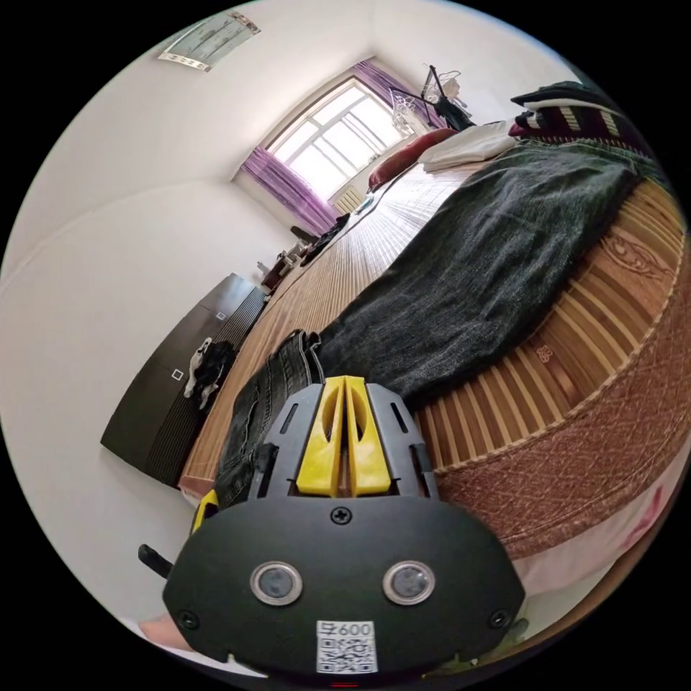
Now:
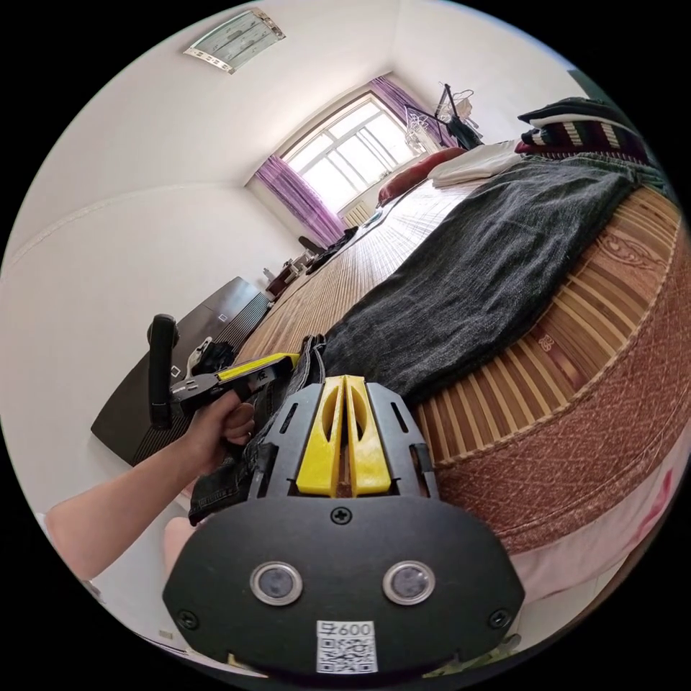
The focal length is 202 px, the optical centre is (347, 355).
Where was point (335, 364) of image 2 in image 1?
[332, 367]
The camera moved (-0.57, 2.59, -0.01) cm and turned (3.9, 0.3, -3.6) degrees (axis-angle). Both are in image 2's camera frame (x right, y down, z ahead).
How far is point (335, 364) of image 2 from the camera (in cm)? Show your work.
Match in image 1: (332, 367)
Lens distortion: small
With the camera's turn undone = (332, 367) rotated by (-3.9, -0.3, 3.6) degrees = (330, 380)
Parallax in y = 380 - 364 = 16 px
Pixels from centre = 380 - 355 = 25 px
Depth = (focal length * move down - pixels from centre * move ahead) / parallax = (202 * 2.59 - 25 * (-0.01)) / 16 = (523.18 - (-0.25)) / 16 = 523.43 / 16 = 32.7 cm
